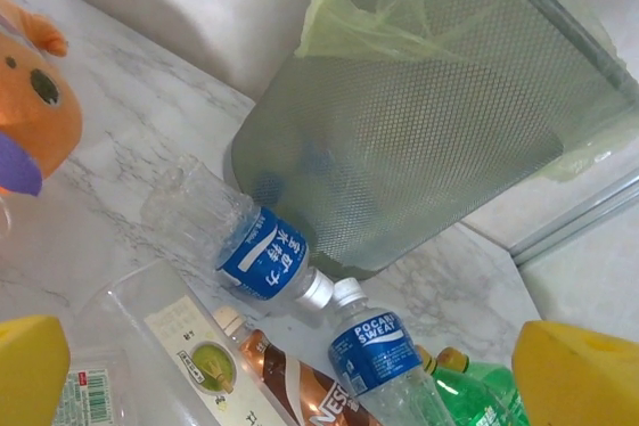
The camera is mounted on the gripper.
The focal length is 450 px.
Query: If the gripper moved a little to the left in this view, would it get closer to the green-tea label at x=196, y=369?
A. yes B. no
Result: A
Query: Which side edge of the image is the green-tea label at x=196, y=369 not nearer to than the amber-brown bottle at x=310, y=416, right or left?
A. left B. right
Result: B
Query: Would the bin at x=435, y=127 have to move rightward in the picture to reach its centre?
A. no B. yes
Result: A
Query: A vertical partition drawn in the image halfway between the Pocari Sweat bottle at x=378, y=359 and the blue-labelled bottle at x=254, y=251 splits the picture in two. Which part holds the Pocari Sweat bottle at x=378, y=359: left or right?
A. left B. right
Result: B
